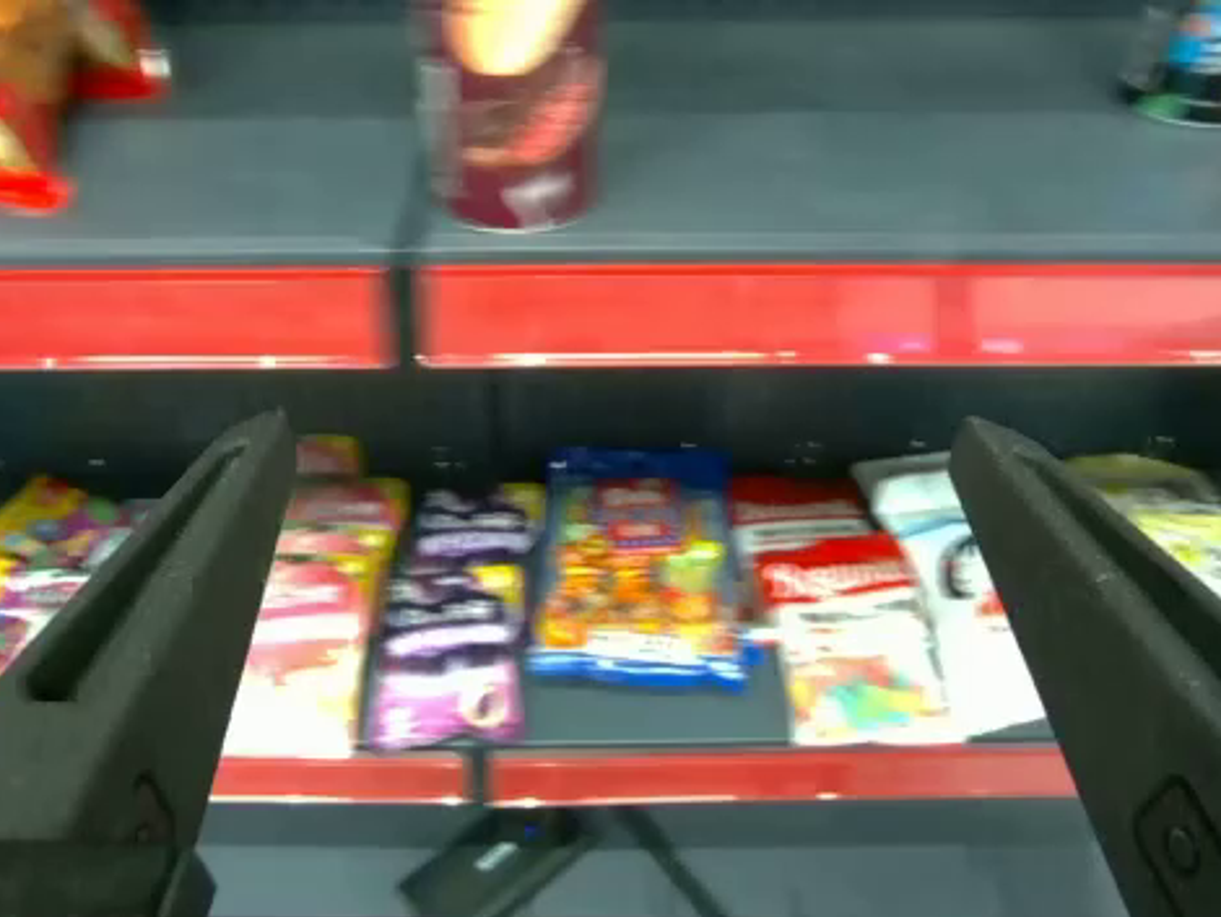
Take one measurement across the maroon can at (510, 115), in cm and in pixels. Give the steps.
Actual size ≈ 6.6 cm
Edge pixels: (427, 115), (598, 115)
Size in the image = 598 - 427 = 171 px
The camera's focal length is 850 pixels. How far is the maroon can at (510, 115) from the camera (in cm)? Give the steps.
Distance = focal length · actual size / size in the image = 850 · 6.6 / 171 = 32.8 cm
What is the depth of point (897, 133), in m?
0.42
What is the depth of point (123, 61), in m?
0.45
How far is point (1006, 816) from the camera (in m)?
1.00
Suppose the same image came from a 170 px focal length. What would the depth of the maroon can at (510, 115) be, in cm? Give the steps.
Distance = focal length · actual size / size in the image = 170 · 6.6 / 171 = 6.6 cm
